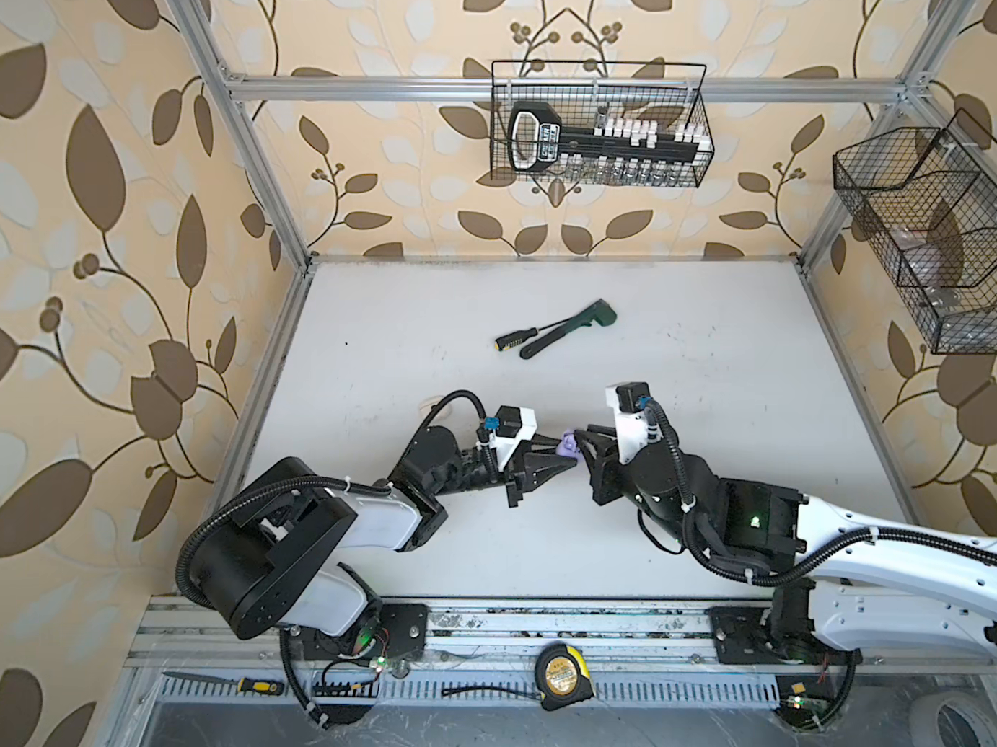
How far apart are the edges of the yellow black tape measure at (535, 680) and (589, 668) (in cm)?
7.1
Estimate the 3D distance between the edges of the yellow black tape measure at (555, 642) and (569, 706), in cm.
7.4
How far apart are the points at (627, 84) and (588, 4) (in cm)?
14.2
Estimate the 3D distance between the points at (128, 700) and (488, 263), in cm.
93.0
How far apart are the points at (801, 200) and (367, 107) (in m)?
0.90
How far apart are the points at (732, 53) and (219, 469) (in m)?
1.16
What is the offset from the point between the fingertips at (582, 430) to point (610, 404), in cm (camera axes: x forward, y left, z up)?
-8.6, -2.4, 5.0
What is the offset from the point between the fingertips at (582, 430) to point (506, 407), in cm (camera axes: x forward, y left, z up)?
-5.0, 10.2, 4.0
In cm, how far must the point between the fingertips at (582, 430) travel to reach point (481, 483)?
15.1
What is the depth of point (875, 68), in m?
0.92
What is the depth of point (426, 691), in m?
0.71
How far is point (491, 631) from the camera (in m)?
0.76
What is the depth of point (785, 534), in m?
0.50
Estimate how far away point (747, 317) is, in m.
1.13
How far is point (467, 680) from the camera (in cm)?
71.9
